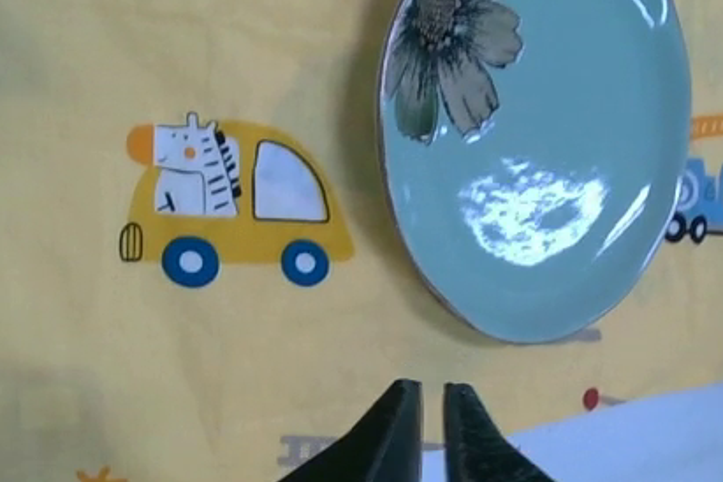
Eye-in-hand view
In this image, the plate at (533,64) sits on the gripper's right.
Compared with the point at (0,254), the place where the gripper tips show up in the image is lower.
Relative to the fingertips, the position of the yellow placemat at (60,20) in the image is higher.
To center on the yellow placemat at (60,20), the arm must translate left.
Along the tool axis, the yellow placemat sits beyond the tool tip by 11.8 cm.
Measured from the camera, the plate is 31.5 cm away.
